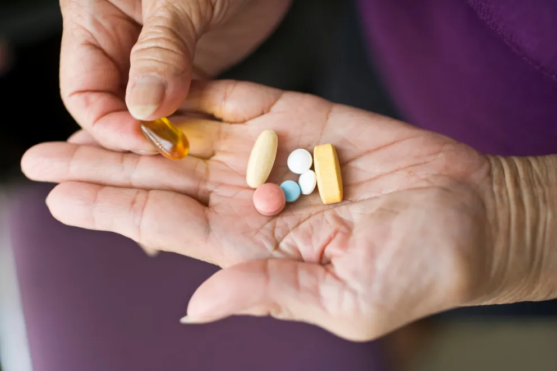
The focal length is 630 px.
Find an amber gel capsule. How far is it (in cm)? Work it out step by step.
Position in the image: (166, 138)
Endpoints: (141, 121), (187, 154)
Span in the image = √((187 - 141)² + (154 - 121)²) = 57 px
True span ≈ 1.8 cm
Distance = focal length × true span / span in the image = 630 × 1.8 / 57 = 19.9 cm
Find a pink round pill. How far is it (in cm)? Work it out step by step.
Position in the image: (269, 199)
Endpoints: (262, 184), (276, 214)
Span in the image = √((276 - 262)² + (214 - 184)²) = 33 px
True span ≈ 1.0 cm
Distance = focal length × true span / span in the image = 630 × 1.0 / 33 = 19.1 cm
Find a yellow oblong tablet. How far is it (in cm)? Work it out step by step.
Position in the image: (328, 173)
Endpoints: (323, 144), (332, 203)
Span in the image = √((332 - 323)² + (203 - 144)²) = 60 px
True span ≈ 1.9 cm
Distance = focal length × true span / span in the image = 630 × 1.9 / 60 = 19.9 cm
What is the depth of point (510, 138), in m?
0.219
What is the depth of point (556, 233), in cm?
18.4
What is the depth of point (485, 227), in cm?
18.3
